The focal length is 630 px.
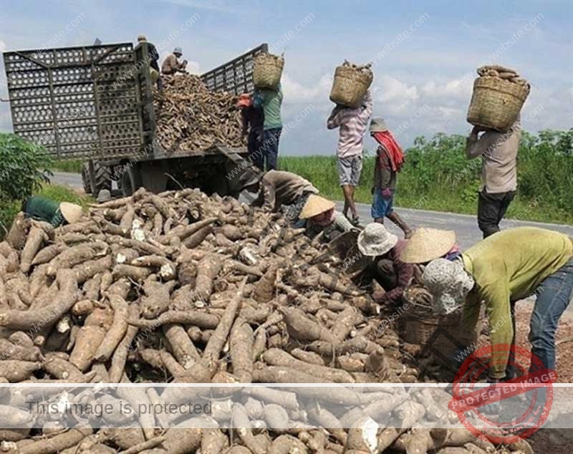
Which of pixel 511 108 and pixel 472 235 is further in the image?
pixel 472 235

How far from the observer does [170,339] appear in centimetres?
389

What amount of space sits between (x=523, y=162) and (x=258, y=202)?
37.4 ft

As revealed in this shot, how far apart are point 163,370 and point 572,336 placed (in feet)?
9.96

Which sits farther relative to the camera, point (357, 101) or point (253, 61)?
point (253, 61)

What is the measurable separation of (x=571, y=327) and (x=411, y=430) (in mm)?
2791

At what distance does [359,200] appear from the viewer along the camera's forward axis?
15.8 meters

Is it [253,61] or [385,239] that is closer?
[385,239]

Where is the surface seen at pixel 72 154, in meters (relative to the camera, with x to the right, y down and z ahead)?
(-2.76, -0.94, 8.16)

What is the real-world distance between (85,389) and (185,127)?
5.94 m

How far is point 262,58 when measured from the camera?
8.24 m

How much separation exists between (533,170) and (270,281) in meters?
12.2

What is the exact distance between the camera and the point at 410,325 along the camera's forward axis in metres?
4.54

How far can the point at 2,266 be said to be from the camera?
495 cm

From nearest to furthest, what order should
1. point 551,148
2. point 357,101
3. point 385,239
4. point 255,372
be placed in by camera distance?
point 255,372 < point 385,239 < point 357,101 < point 551,148

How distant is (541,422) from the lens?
376 centimetres

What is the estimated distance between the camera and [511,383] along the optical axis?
12.7ft

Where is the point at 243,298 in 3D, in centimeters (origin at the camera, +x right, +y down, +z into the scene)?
(-32, 53, 471)

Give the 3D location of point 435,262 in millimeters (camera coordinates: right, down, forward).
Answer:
(807, 192, 3436)

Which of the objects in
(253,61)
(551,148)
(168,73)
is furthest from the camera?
(551,148)

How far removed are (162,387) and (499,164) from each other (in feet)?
11.6

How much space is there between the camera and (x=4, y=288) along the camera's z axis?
4613 millimetres

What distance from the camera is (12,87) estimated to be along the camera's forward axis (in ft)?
25.4
